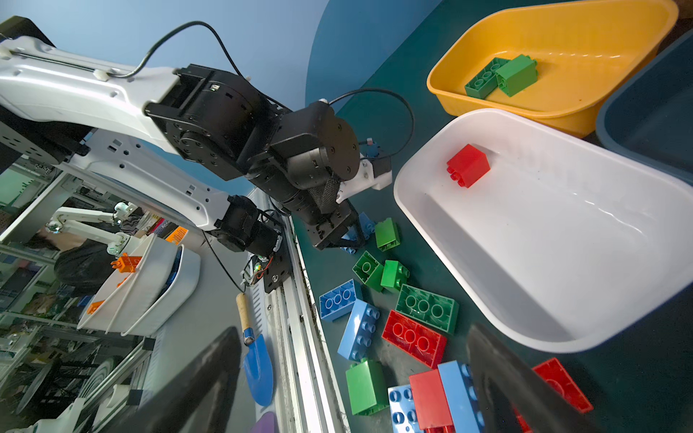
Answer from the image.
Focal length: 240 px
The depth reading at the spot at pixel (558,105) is 316 mm.
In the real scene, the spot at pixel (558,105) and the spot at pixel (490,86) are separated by 99 mm, point to point.
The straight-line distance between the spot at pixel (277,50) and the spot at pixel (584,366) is 753 mm.
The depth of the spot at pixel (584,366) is 198 mm.
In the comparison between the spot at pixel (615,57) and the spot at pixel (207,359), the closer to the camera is the spot at pixel (207,359).
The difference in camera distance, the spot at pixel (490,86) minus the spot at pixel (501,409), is 307 mm.
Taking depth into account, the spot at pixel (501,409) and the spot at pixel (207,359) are 94 mm apart.
